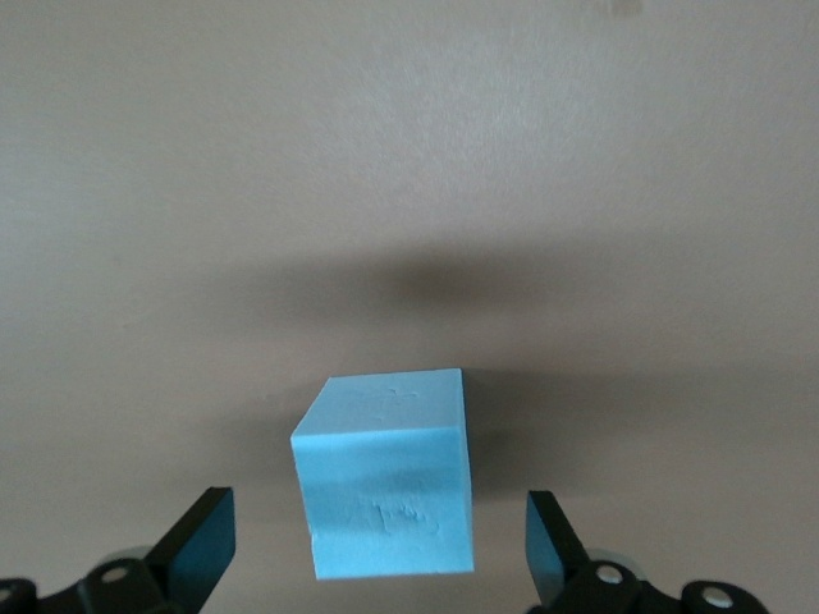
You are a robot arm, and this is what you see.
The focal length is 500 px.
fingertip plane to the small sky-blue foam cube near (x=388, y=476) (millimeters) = 8
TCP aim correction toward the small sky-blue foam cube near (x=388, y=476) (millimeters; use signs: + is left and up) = (-2, 5)
